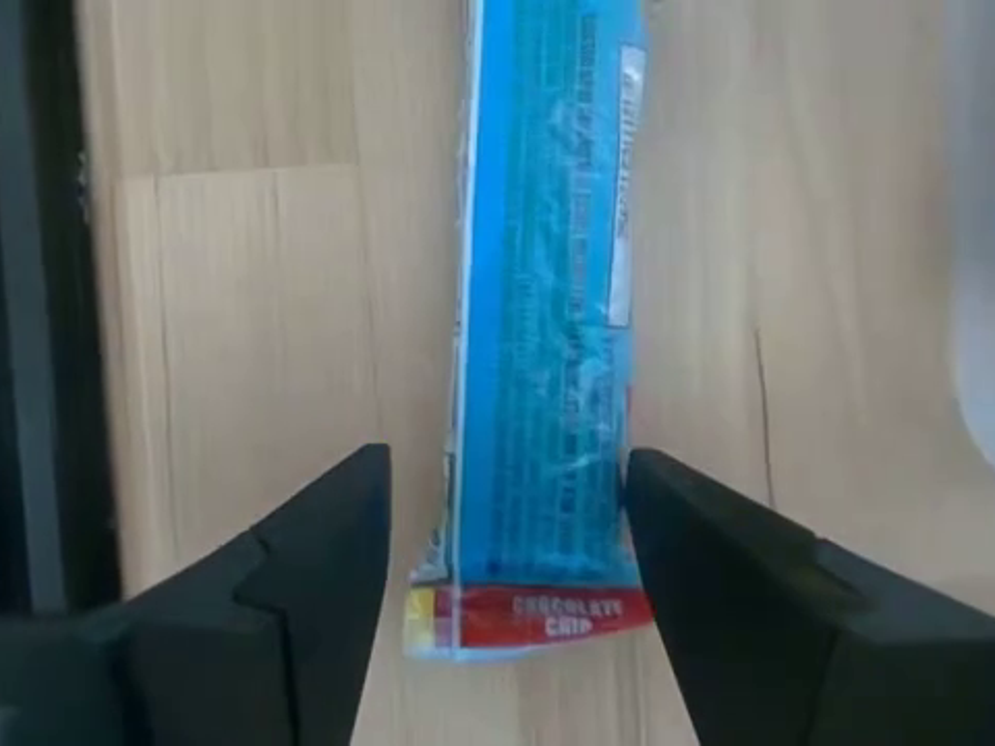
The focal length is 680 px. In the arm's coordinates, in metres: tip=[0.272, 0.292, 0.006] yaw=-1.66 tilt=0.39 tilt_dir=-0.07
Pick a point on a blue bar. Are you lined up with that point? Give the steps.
Blue bar: pixel (542, 311)
Spot straight below the gripper: (515, 487)
Offset right in the picture ≈ 0.004 m
Offset up in the picture ≈ 0.027 m
Picture right, in the arm's axes = (cos(yaw), sin(yaw)) = (cos(-1.66), sin(-1.66)) = (-0.089, -0.996)
Picture up, in the arm's axes = (-sin(yaw), cos(yaw)) = (0.996, -0.089)
Move = offset right · picture right + offset up · picture up = 0.004 · (-0.089, -0.996) + 0.027 · (0.996, -0.089) = (0.027, -0.006) m
Goal = tip + move = (0.272, 0.292) + (0.027, -0.006) = (0.299, 0.286) m
Length of the move = √(0.027² + (-0.006)²) = 0.028 m
Lined up (within 0.02 m)? 0.028 ≥ 0.02, so no
